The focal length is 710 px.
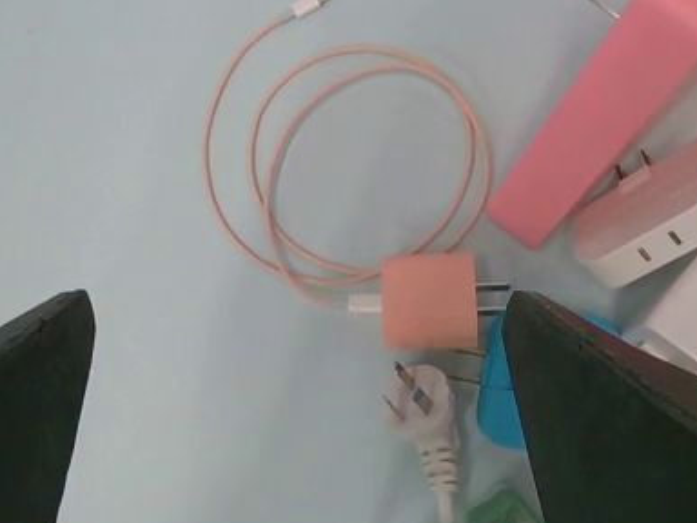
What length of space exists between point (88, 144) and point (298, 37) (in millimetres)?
137

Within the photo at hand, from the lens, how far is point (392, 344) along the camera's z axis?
32.2 centimetres

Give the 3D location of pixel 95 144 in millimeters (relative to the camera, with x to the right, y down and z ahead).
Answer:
(-149, -69, 410)

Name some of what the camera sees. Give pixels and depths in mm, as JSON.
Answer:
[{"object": "pink charger", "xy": [431, 302], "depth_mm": 322}]

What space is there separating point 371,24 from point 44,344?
1.056 feet

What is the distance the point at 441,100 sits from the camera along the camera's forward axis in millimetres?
379

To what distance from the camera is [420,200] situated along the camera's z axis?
36.6 centimetres

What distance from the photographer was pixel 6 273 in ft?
1.30

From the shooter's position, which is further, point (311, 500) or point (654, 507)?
point (311, 500)

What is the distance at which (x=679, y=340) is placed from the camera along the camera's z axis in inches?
10.72

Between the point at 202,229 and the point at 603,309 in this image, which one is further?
the point at 202,229

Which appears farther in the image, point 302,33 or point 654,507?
point 302,33

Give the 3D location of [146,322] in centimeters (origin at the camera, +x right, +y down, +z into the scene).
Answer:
(-10.9, 3.3, 37.4)

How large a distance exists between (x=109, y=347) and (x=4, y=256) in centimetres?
9.1

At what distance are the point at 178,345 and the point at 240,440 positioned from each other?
6.0cm

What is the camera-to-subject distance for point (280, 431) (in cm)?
34.6

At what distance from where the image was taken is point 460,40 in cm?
38.7

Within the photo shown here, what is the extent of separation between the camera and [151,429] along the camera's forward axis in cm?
35.7
